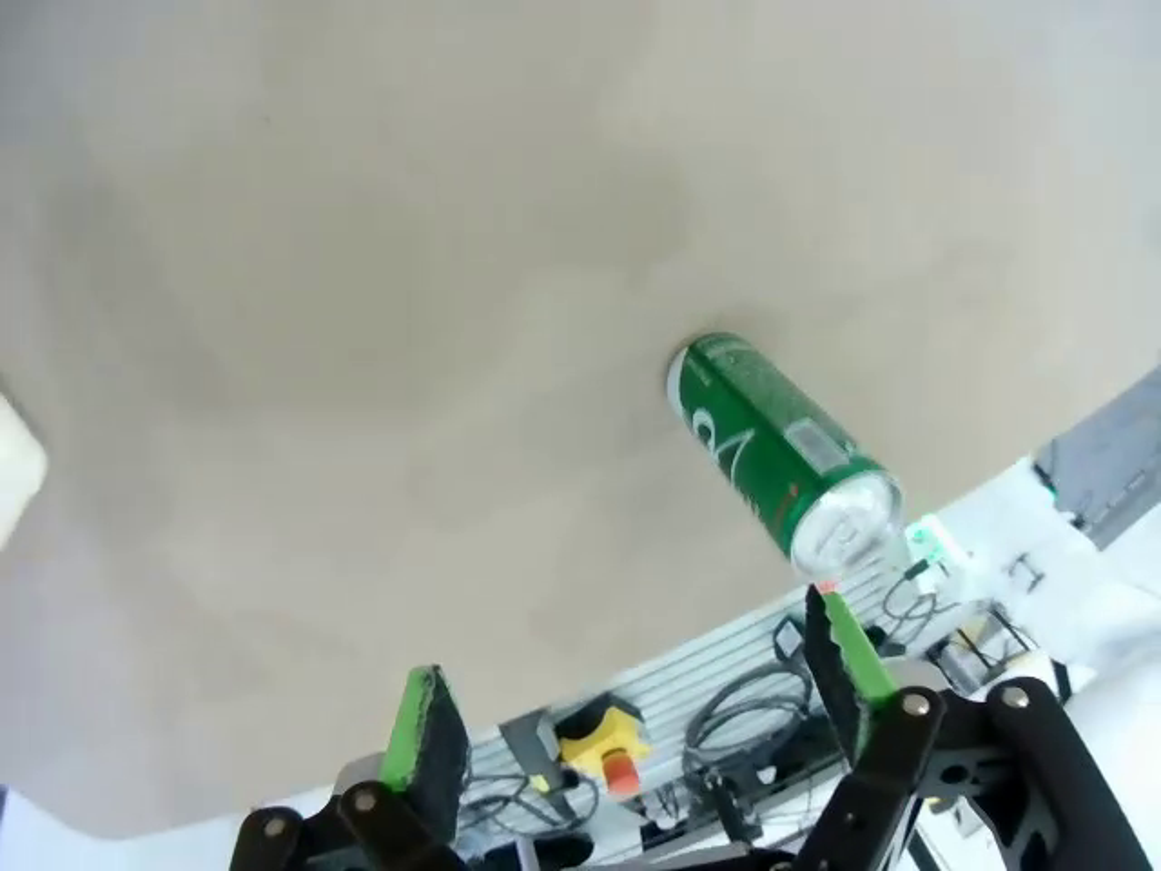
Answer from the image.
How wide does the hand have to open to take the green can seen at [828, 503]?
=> around 47 millimeters
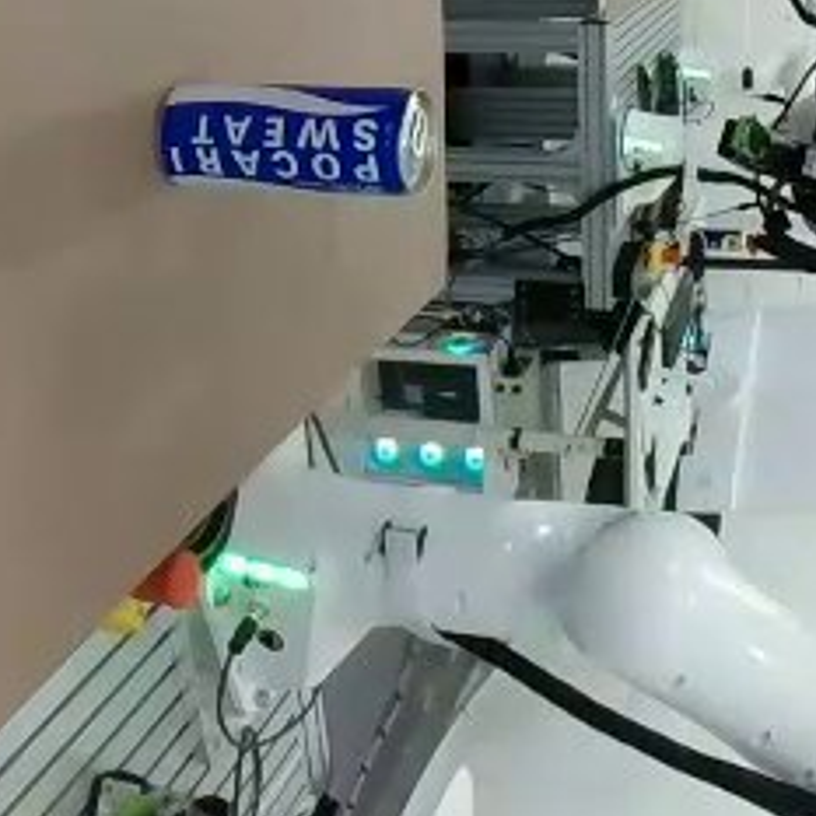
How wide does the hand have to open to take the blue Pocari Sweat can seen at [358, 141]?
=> around 47 millimeters
